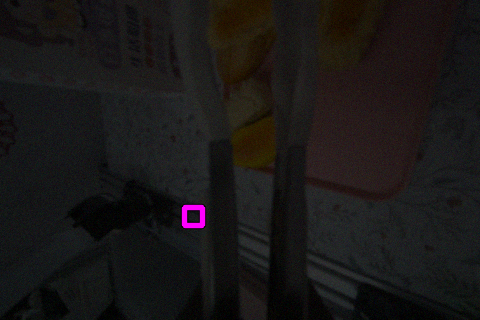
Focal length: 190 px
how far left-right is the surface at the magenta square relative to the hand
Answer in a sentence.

Relative to the jaws, the side-to-side position of the surface at the magenta square is 139 mm to the left.

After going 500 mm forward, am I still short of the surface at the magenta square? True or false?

false

